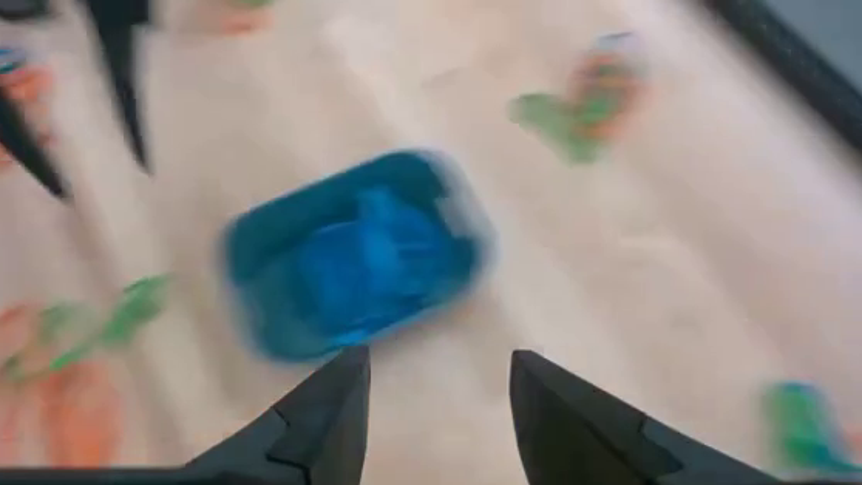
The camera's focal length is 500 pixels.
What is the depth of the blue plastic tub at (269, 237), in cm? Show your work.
Real span ≈ 10.6 cm
Opposite edges: (323, 179), (385, 334)
Span in pixels = √((385 - 323)² + (334 - 179)²) = 167 px
Distance from the camera = focal length · real span / span in pixels = 500 · 10.6 / 167 = 31.7 cm
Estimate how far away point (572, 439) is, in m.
0.08
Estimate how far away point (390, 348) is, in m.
0.34
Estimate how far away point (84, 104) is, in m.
0.42
